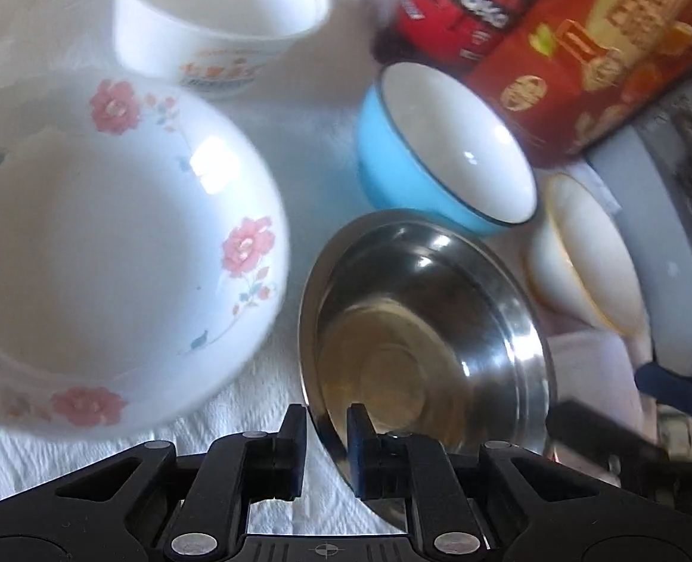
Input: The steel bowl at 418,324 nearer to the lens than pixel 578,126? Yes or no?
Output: Yes
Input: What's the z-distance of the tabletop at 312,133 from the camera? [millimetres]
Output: 304 mm
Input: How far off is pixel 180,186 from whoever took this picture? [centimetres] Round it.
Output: 22 cm
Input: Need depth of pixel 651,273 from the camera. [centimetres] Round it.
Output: 42 cm
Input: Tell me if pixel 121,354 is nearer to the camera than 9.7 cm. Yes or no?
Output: No
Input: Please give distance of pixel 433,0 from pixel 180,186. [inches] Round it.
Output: 11 in
